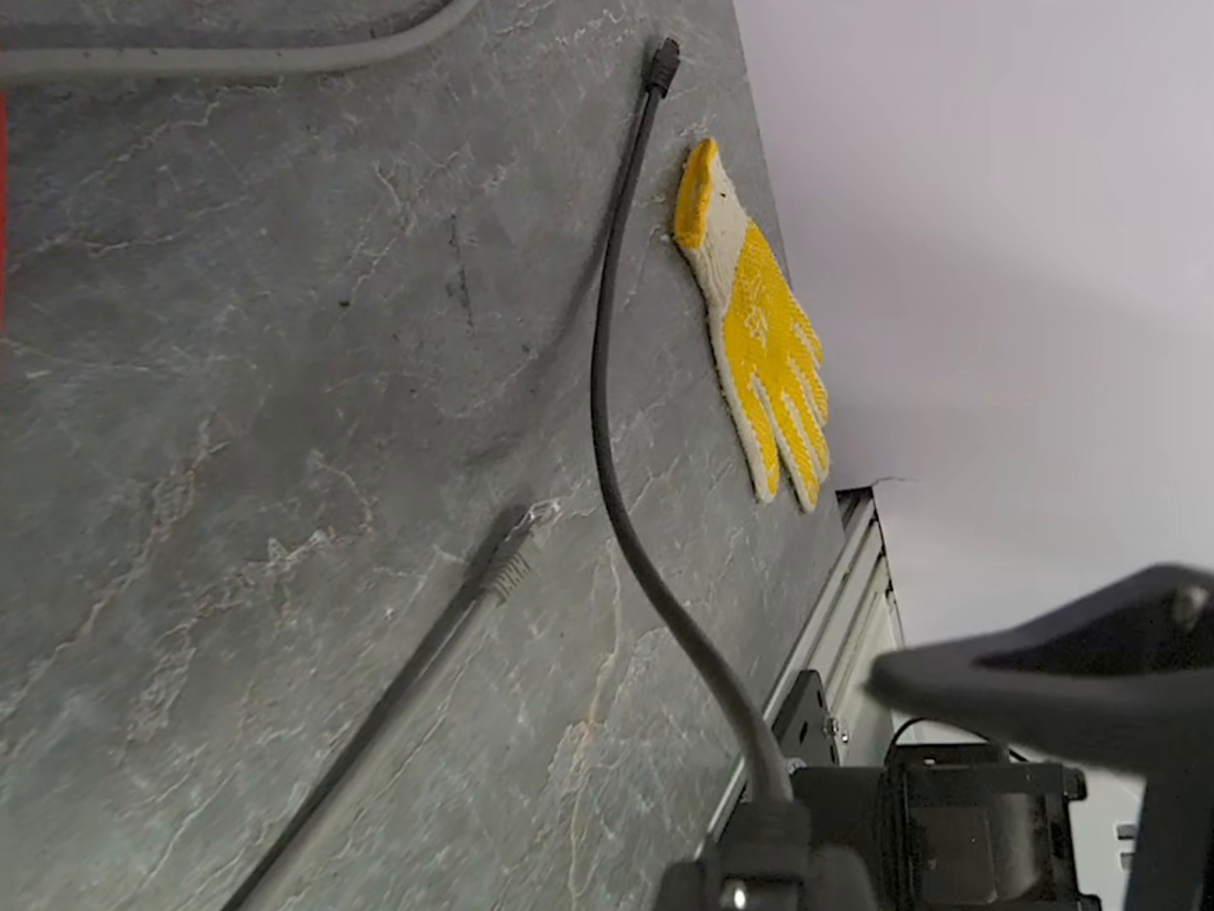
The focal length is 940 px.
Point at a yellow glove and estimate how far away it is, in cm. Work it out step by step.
Position in the image: (765, 340)
Edges: (700, 142), (815, 503)
Apparent span = √((815 − 700)² + (503 − 142)²) = 379 px
True span ≈ 22.3 cm
Depth = focal length × true span / apparent span = 940 × 22.3 / 379 = 55.3 cm
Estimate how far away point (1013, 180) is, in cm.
66.0
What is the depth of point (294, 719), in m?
0.231
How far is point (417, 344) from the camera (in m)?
0.290
